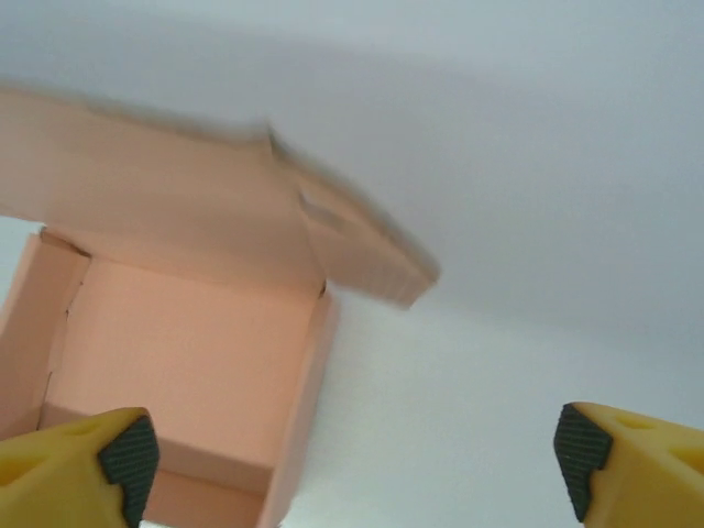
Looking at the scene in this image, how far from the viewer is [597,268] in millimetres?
231

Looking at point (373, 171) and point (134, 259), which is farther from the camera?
point (373, 171)

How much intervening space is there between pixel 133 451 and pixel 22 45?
294mm

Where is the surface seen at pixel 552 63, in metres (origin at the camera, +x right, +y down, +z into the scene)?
(0.118, -0.119, 0.253)

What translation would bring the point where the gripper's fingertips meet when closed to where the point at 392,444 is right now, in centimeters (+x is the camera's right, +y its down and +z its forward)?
(1.8, 5.6, 12.4)

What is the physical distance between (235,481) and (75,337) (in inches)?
4.56

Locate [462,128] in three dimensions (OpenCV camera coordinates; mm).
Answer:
(62, -78, 247)

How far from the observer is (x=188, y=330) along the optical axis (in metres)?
0.23

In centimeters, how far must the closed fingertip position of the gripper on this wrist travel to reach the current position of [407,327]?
13.7

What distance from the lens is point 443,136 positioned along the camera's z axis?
247mm

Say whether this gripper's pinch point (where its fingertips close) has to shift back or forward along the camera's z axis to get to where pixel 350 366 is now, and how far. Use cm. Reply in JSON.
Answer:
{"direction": "forward", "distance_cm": 13.1}

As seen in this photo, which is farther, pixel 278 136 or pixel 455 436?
pixel 278 136

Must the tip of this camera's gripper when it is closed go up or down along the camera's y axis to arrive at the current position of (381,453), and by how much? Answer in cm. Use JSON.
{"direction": "down", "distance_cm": 6.1}

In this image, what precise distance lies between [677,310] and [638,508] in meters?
0.20

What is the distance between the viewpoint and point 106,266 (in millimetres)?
237

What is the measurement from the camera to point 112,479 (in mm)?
79

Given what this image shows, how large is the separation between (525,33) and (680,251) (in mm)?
154

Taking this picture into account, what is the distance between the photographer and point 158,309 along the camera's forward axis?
9.13 inches

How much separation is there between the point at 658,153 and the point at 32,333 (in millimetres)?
350

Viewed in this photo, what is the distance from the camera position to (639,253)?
232mm

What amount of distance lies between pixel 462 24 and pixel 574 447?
25.2cm

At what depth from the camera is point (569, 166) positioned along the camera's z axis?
24.2 centimetres

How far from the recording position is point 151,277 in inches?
9.25

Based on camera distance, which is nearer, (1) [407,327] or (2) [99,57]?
(1) [407,327]

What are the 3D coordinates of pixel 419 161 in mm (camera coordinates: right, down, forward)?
(37, -58, 244)
